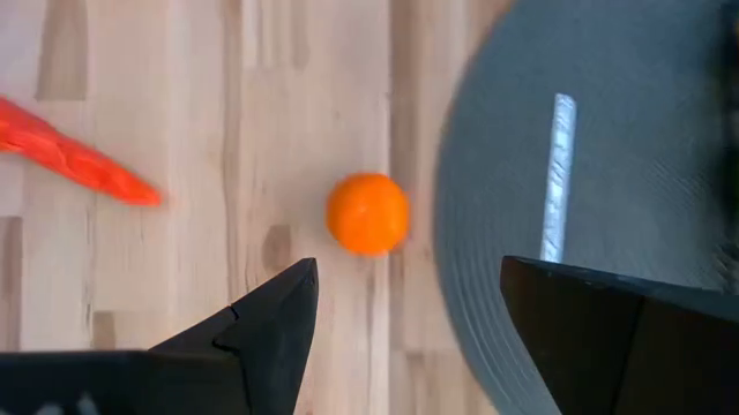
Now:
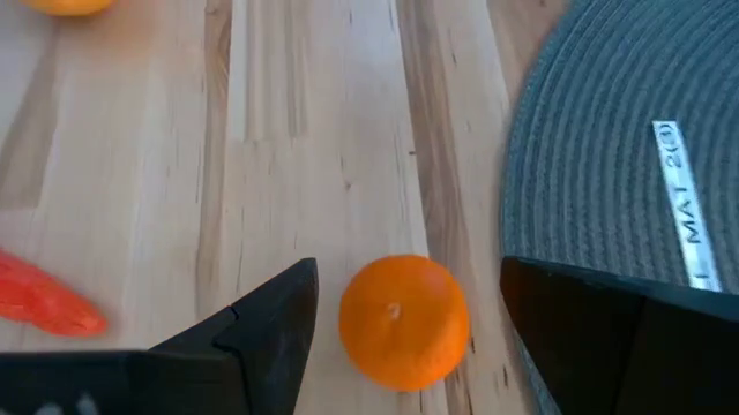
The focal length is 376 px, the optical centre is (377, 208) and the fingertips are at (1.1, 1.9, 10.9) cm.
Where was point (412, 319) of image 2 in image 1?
[373, 215]
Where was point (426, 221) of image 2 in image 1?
[390, 149]
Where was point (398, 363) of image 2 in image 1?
[361, 239]
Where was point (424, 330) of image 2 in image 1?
[379, 222]
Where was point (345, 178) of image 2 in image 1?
[336, 109]
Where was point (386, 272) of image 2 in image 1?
[359, 186]
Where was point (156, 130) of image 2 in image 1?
[181, 49]
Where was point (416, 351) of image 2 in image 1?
[373, 234]
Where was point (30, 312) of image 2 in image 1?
[105, 186]
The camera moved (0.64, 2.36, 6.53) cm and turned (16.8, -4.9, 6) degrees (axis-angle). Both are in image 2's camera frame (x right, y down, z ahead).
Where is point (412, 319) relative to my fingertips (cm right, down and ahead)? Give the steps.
Same point in image 1: (373, 215)
Lens distortion: small
Corrected for the turn = (373, 215) rotated by (-16.8, 4.9, -6) degrees = (413, 328)
Shift in y = 328 - 319 = 9 px, too small to triangulate
Estimated depth ≈ 11.4 cm
Right of the camera = (x - centre x) · depth / focal length = (412 - 377) · 11.4 / 376 = 1.1 cm
Down from the camera = (y - centre y) · depth / focal length = (319 - 208) · 11.4 / 376 = 3.4 cm
Offset = (right, down, depth) - fingertips = (1.1, 3.4, 11.4) - (1.1, 1.9, 10.9) = (0.0, 1.5, 0.5) cm
Is that point where the fingertips would close? maybe
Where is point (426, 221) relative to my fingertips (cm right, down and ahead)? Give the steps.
Same point in image 1: (390, 149)
Lens distortion: small
Corrected for the turn = (390, 149) rotated by (-16.8, 4.9, -6) degrees = (422, 257)
Shift in y = 257 - 221 = 36 px
Pixels from centre = 257 - 208 = 49 px
Depth = (focal length · move down - pixels from centre · move ahead) / shift = (376 · 2.36 - 49 · 6.53) / 36 = (887.36 - 319.97) / 36 = 567.39 / 36 = 15.8 cm
Right of the camera = (x - centre x) · depth / focal length = (426 - 377) · 15.8 / 376 = 2.1 cm
Down from the camera = (y - centre y) · depth / focal length = (221 - 208) · 15.8 / 376 = 0.5 cm
Offset = (right, down, depth) - fingertips = (2.1, 0.5, 15.8) - (1.1, 1.9, 10.9) = (1.0, -1.4, 4.9) cm
Is that point where the fingertips would close? no
